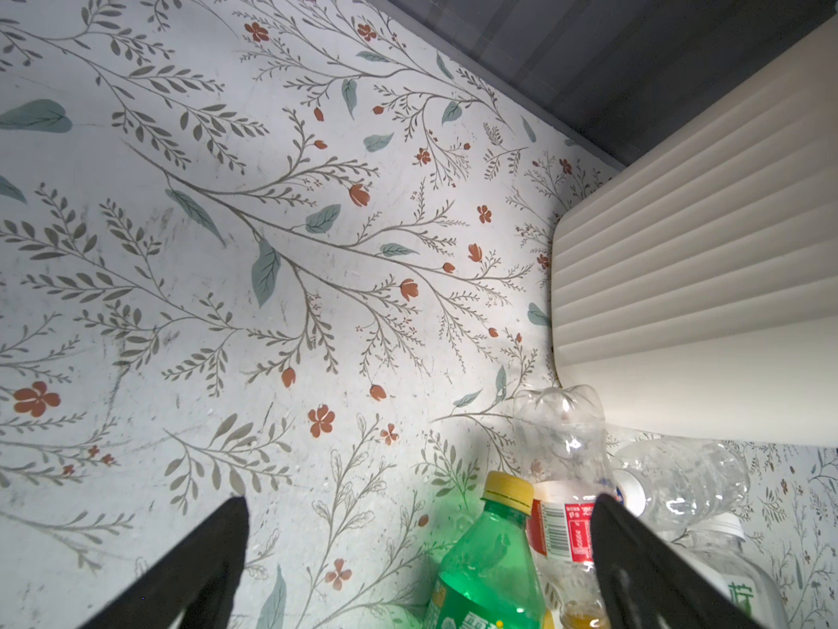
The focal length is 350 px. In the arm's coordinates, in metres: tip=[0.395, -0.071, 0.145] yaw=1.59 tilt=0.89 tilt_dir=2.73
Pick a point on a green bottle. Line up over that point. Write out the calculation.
Green bottle: at (485, 595)
Where the gripper would land: (313, 477)
Gap right in the image ≈ 0.082 m
Gap up in the image ≈ -0.054 m
Image right, in the arm's axes = (cos(yaw), sin(yaw)) = (cos(1.59), sin(1.59)) = (-0.019, 1.000)
Image up, in the arm's axes = (-sin(yaw), cos(yaw)) = (-1.000, -0.019)
Move = gap right · image right + gap up · image up = 0.082 · (-0.019, 1.000) + (-0.054) · (-1.000, -0.019) = (0.052, 0.083) m
Goal = tip + move = (0.395, -0.071) + (0.052, 0.083) = (0.447, 0.012) m
Length of the move = √(0.052² + 0.083²) = 0.098 m
Lined up before moving (within 0.02 m)? 0.098 ≥ 0.02, so no
